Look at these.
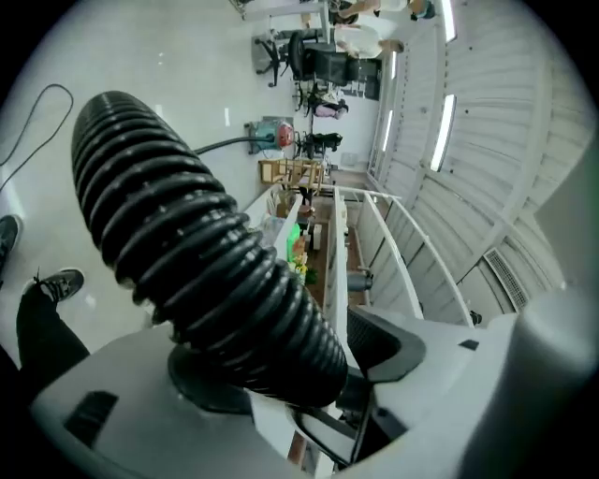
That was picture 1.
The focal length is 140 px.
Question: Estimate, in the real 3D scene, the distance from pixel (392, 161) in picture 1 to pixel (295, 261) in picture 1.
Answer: 4.86 m

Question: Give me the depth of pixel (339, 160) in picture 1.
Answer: 5.65 m

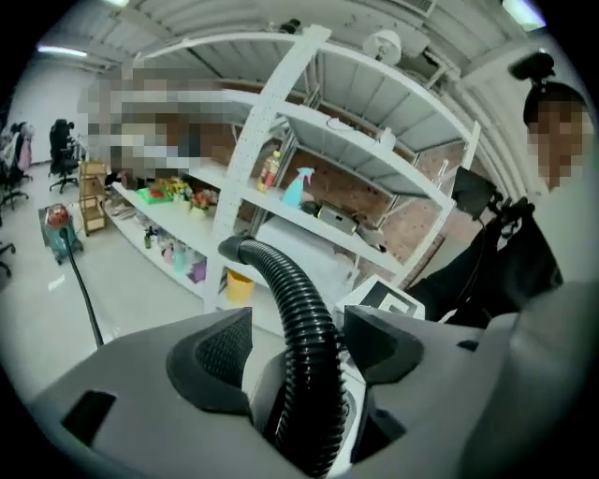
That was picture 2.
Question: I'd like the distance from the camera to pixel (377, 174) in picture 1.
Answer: 4.82 m

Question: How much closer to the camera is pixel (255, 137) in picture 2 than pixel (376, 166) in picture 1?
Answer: 4.25 m

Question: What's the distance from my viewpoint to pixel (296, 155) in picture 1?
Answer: 3.34 m

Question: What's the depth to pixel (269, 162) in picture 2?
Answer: 0.61 m

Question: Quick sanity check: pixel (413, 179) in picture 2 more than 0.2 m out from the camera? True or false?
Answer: true

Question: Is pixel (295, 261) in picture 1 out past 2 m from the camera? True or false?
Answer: false

